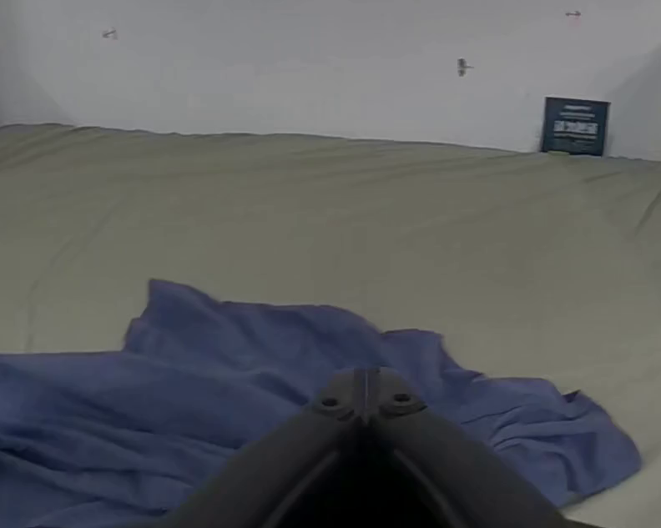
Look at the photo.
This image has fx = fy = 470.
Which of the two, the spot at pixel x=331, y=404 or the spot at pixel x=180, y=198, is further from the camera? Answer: The spot at pixel x=180, y=198.
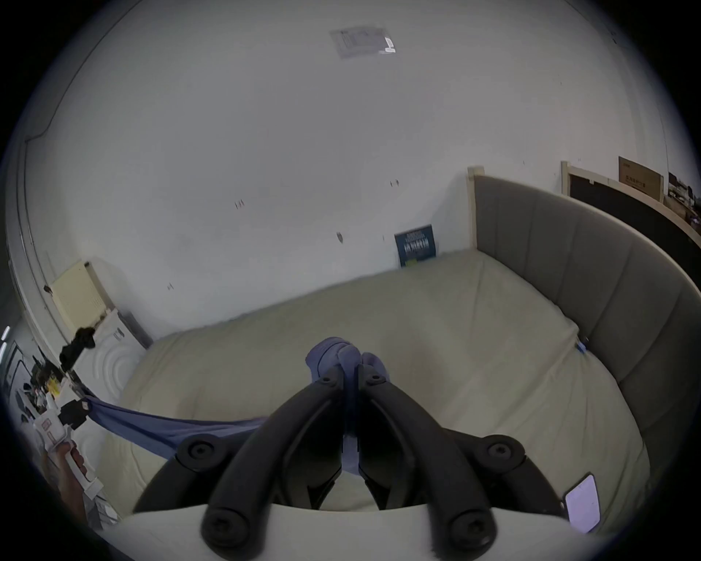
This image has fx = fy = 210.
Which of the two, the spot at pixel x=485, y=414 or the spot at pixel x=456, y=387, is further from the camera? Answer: The spot at pixel x=456, y=387.
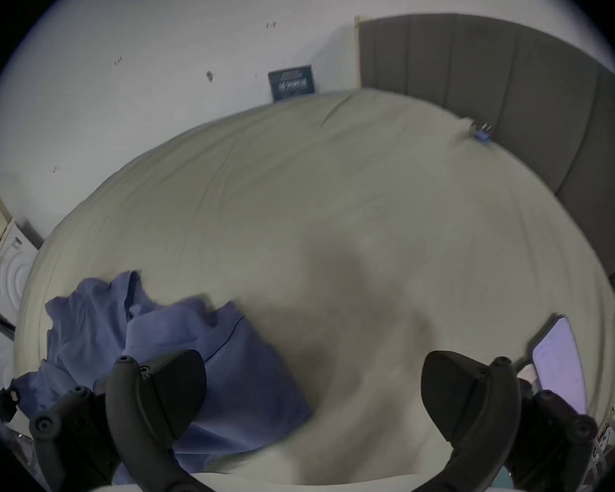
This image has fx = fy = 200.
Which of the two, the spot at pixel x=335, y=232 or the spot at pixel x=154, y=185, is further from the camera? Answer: The spot at pixel x=154, y=185.
